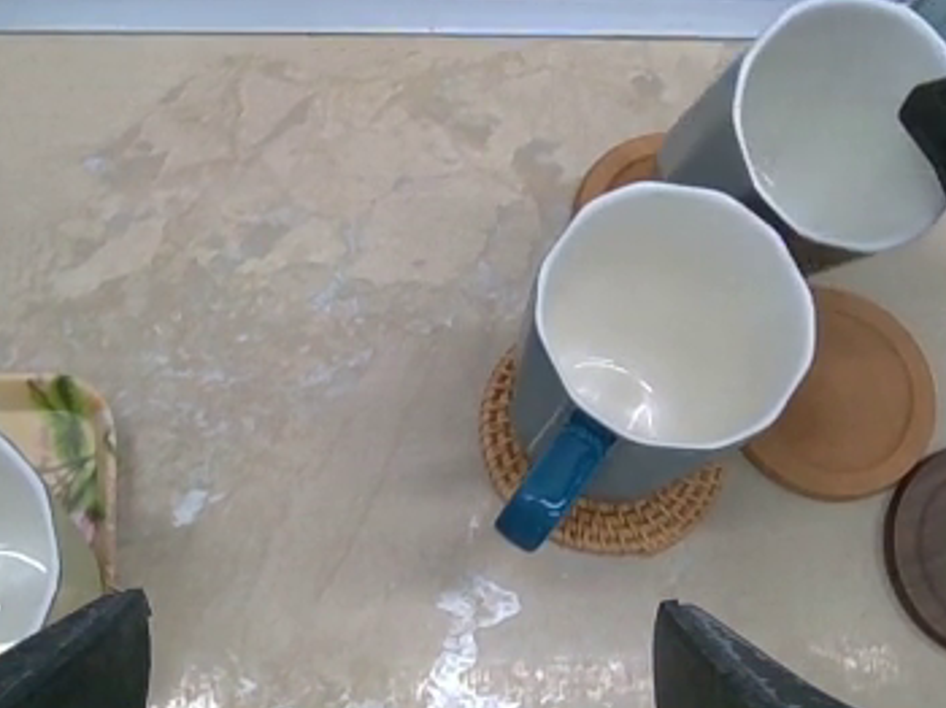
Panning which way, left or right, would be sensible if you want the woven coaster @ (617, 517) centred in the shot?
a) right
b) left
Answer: a) right
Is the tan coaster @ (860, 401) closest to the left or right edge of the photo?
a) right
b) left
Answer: a) right
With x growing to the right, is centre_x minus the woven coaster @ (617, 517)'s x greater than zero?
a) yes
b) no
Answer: b) no
